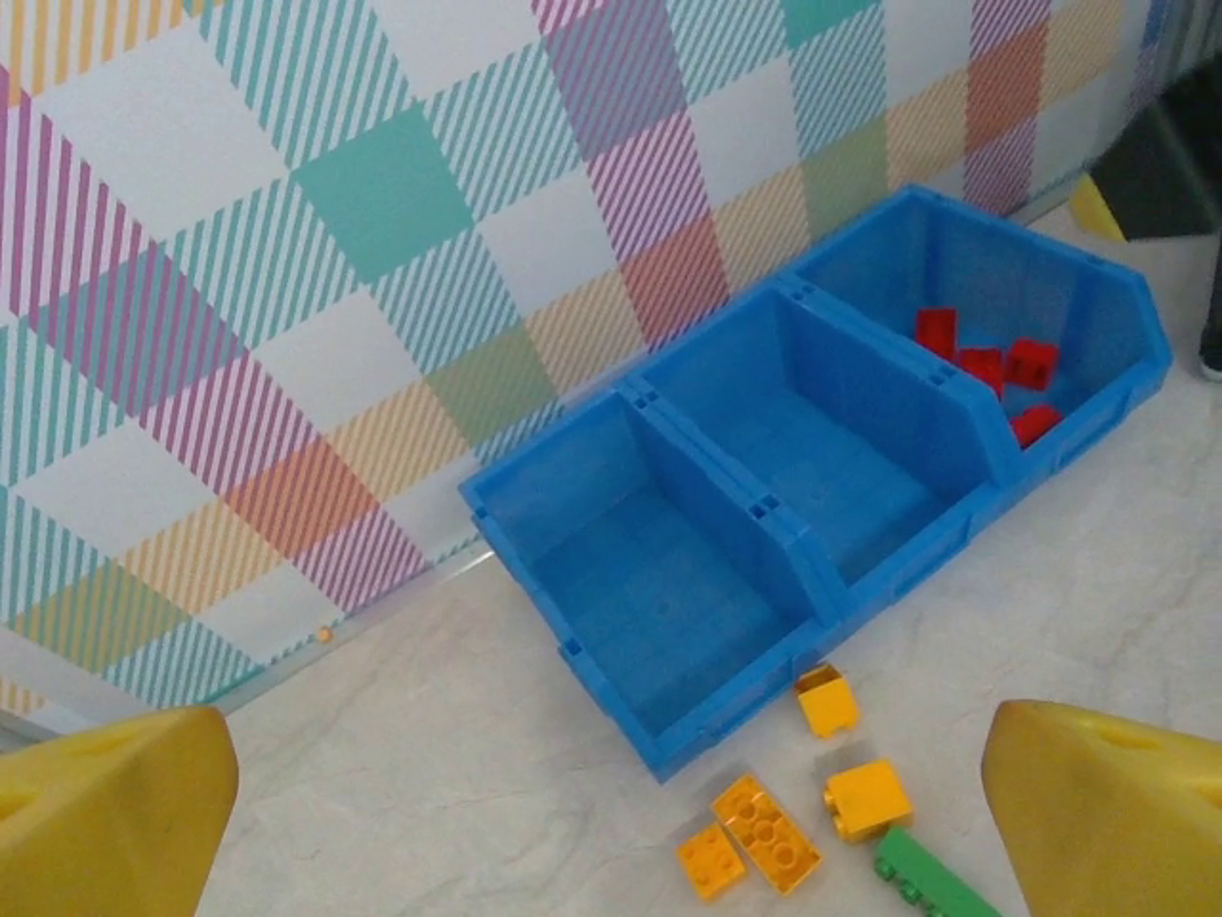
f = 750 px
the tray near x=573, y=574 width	9.7 inches
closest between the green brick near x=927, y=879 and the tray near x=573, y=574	The green brick
